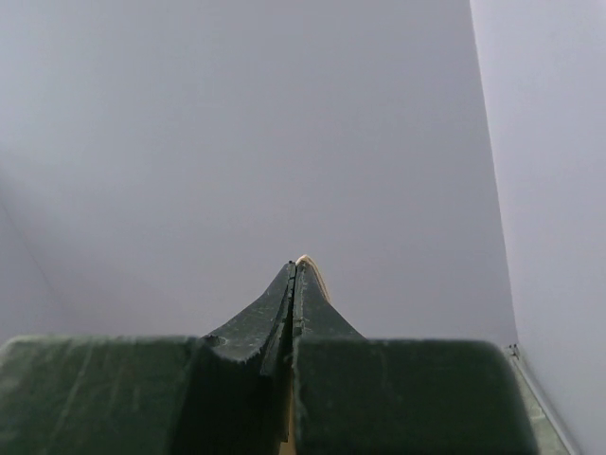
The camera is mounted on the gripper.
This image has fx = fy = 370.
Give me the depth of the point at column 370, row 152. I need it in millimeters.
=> ~800 mm
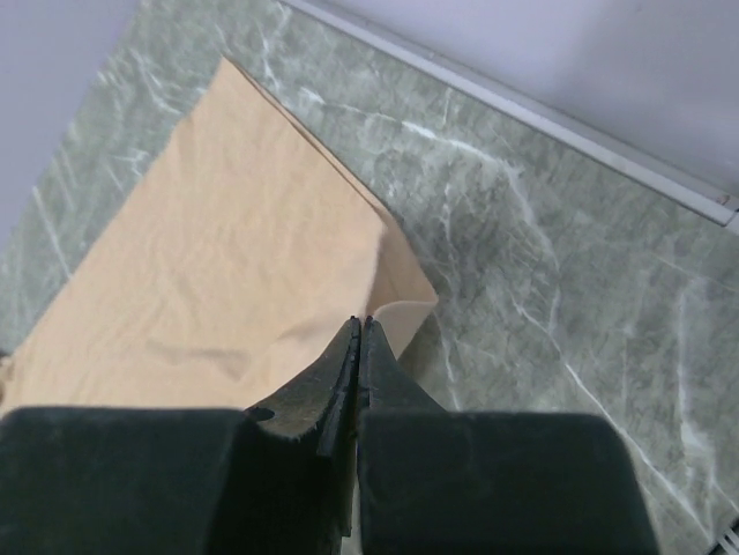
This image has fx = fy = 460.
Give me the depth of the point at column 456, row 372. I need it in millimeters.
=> ~310 mm
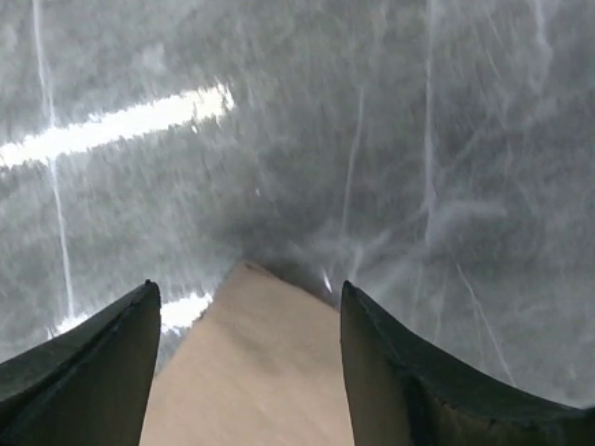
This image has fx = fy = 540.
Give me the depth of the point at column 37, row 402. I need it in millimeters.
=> ~70 mm
